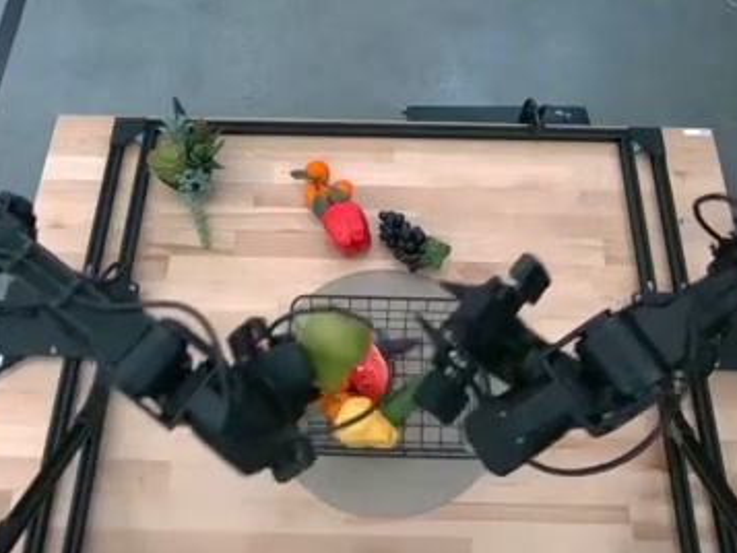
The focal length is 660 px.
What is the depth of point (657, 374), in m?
0.51
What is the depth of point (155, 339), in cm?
59.0
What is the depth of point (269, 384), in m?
0.67
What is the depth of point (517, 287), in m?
0.64
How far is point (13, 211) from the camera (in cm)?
66.2
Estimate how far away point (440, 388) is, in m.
0.62
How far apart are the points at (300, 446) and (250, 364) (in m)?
0.10
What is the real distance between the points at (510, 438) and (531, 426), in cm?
2.6
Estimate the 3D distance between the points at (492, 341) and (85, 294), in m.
0.38
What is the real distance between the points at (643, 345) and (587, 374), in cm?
6.6
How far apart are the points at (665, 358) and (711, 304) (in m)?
0.08
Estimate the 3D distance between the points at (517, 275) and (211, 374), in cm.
30.5
